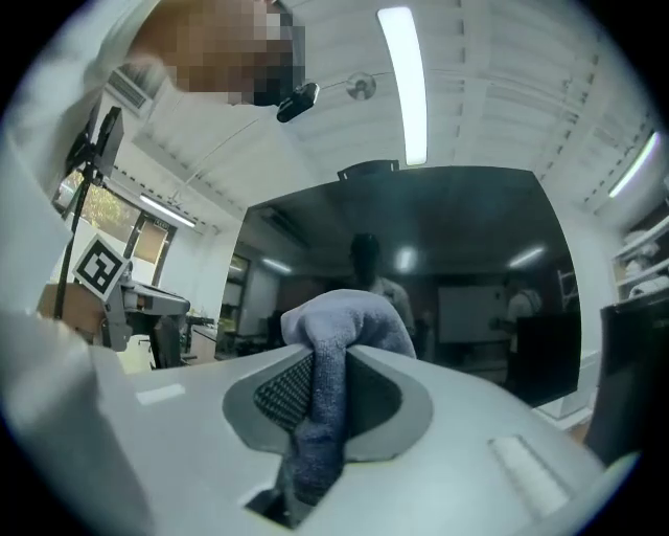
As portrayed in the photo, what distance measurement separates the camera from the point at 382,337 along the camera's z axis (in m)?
0.11

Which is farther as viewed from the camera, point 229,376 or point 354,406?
point 354,406

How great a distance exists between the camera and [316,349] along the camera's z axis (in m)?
0.09

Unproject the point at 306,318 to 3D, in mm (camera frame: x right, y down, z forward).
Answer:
(-18, 35, 101)

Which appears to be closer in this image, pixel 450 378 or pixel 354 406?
pixel 450 378

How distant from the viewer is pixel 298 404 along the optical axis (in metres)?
0.07

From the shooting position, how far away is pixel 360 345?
9.5 centimetres

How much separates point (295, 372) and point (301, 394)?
21 mm

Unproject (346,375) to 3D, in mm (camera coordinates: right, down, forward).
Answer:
(8, 70, 89)

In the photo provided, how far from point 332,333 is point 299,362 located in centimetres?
2.7

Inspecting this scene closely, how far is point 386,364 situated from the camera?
0.07 metres

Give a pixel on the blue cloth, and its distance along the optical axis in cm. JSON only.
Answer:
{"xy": [344, 322], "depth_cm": 9.9}

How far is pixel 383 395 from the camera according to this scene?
0.06m

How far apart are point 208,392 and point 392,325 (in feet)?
0.37

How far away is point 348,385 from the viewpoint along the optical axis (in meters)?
0.09

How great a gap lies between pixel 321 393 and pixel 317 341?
33 mm

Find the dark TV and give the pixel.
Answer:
(471, 251)

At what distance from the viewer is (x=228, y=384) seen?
0.04 m
